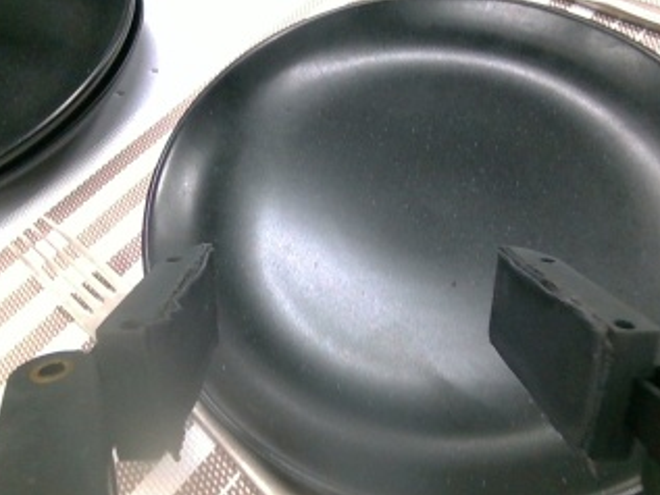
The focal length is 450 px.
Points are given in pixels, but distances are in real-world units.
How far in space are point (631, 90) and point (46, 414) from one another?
0.216 meters

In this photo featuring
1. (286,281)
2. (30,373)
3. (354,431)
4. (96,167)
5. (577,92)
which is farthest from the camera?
(96,167)

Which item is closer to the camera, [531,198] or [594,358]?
[594,358]

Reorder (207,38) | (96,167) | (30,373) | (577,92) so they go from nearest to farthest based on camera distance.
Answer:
(30,373), (577,92), (96,167), (207,38)

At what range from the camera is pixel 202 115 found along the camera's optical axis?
0.189m

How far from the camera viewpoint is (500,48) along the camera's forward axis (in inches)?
7.99

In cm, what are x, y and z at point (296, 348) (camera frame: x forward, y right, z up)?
(15.3, -1.1, -3.4)

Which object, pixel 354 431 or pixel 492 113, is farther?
pixel 492 113

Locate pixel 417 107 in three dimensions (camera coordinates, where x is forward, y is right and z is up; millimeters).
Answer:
(201, 38, 62)

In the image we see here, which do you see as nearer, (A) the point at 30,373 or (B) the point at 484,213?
(A) the point at 30,373

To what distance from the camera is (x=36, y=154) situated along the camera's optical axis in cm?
18.8

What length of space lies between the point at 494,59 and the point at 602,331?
17.0cm

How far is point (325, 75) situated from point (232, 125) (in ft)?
0.167

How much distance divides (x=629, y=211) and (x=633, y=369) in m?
0.122

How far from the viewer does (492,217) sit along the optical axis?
0.567 ft

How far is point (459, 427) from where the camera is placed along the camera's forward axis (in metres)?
0.134

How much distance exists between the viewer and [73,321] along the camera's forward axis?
0.584 ft

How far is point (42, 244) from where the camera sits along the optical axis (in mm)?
197

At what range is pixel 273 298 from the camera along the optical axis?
163 mm

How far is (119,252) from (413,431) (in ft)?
0.455

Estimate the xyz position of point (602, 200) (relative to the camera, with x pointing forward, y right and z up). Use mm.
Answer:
(170, 101, 17)

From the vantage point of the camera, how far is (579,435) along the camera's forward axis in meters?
0.072
